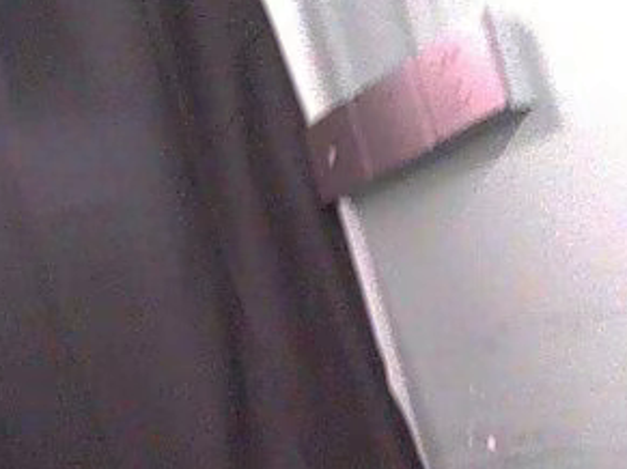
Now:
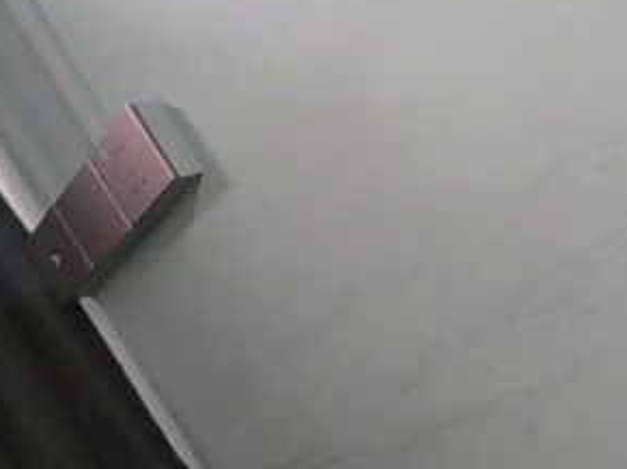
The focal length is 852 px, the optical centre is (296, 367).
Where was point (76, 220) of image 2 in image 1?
[369, 123]
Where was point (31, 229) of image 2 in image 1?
[312, 119]
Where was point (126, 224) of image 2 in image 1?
[426, 140]
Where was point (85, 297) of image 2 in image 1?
[344, 201]
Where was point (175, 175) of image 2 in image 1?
[507, 103]
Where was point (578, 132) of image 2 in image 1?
out of view
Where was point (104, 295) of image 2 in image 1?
[367, 205]
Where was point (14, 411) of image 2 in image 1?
[244, 299]
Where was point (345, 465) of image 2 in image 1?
[581, 460]
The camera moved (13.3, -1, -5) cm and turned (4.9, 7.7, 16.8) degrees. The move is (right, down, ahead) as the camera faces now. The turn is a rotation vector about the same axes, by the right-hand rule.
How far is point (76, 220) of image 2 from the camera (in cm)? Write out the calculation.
Match in image 1: (369, 123)
Lens distortion: small
Without the rotation = (369, 123) rotated by (-4.9, -7.7, -16.8) degrees = (194, 205)
Shift in x = 194 - 76 = 118 px
Pixels from centre = 194 - 296 = -102 px
Depth = (focal length × move right - pixels from centre × move ahead) / shift = (852 × 13.3 - (-102) × (-5)) / 118 = (11331.6 - 510) / 118 = 10821.6 / 118 = 91.7 cm
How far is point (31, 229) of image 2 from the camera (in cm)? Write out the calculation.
Match in image 1: (312, 119)
Lens distortion: small
Without the rotation = (312, 119) rotated by (-4.9, -7.7, -16.8) degrees = (138, 215)
Shift in x = 138 - 31 = 107 px
Pixels from centre = 138 - 296 = -158 px
Depth = (focal length × move right - pixels from centre × move ahead) / shift = (852 × 13.3 - (-158) × (-5)) / 107 = (11331.6 - 790) / 107 = 10541.6 / 107 = 98.5 cm
